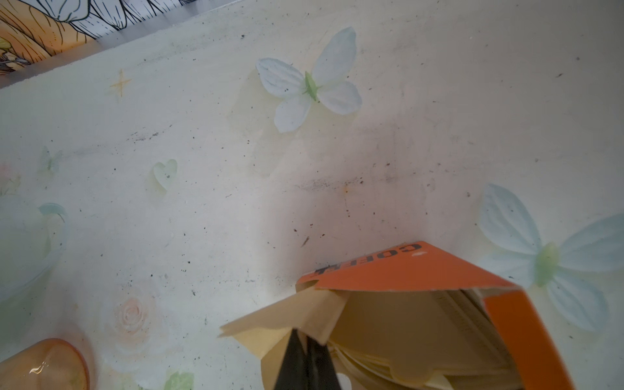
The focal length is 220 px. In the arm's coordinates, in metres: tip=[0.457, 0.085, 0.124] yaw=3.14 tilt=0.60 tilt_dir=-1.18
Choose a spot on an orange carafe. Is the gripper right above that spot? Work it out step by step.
Orange carafe: pixel (48, 366)
Where the gripper would land: (334, 274)
Offset right in the image ≈ -0.361 m
Offset up in the image ≈ -0.121 m
Image right, in the arm's axes = (cos(yaw), sin(yaw)) = (cos(3.14), sin(3.14)) = (-1.000, 0.002)
Image up, in the arm's axes = (-sin(yaw), cos(yaw)) = (-0.002, -1.000)
Move = offset right × image right + offset up × image up = -0.361 × (-1.000, 0.002) + (-0.121) × (-0.002, -1.000) = (0.361, 0.120) m
Goal = tip + move = (0.457, 0.085) + (0.361, 0.120) = (0.818, 0.205) m
Length of the move = √(0.361² + 0.120²) = 0.380 m
Lined up (within 0.02 m)? 0.380 ≥ 0.02, so no
